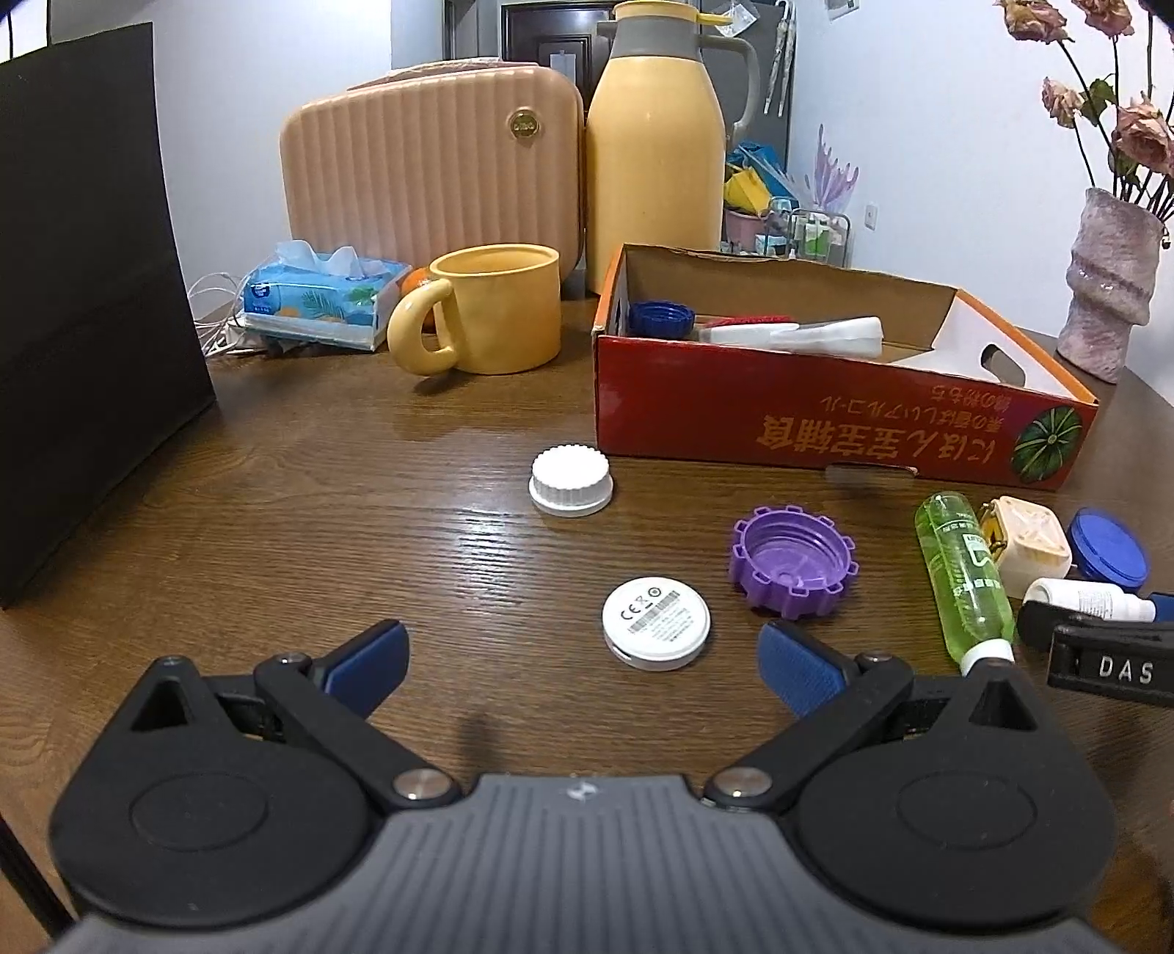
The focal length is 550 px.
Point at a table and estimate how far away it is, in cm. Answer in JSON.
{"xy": [294, 528], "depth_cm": 25.5}
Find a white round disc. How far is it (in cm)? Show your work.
Location: (655, 622)
Edges: (602, 624), (711, 624)
Size in pixels = 711 - 602 = 109 px
Actual size ≈ 4.1 cm
Distance = focal length * actual size / size in pixels = 550 * 4.1 / 109 = 20.7 cm
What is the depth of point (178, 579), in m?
0.222
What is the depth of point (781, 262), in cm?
42.5
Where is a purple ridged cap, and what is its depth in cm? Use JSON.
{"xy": [795, 561], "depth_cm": 22.1}
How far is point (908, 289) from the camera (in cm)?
41.7
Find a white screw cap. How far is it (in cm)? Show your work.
Location: (571, 481)
Edges: (529, 480), (613, 480)
Size in pixels = 613 - 529 = 84 px
Actual size ≈ 4.1 cm
Distance = focal length * actual size / size in pixels = 550 * 4.1 / 84 = 26.8 cm
